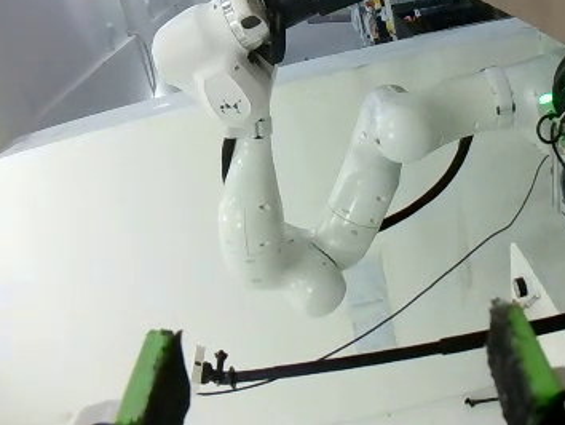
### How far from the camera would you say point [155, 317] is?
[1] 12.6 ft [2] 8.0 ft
[2]

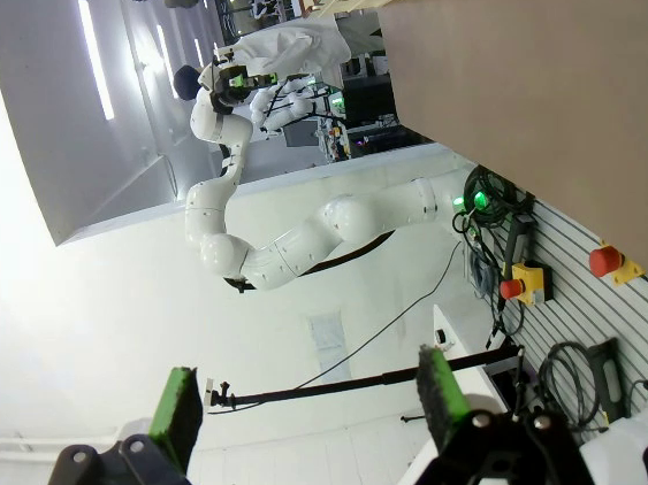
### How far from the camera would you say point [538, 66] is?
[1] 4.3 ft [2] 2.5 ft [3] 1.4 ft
[3]

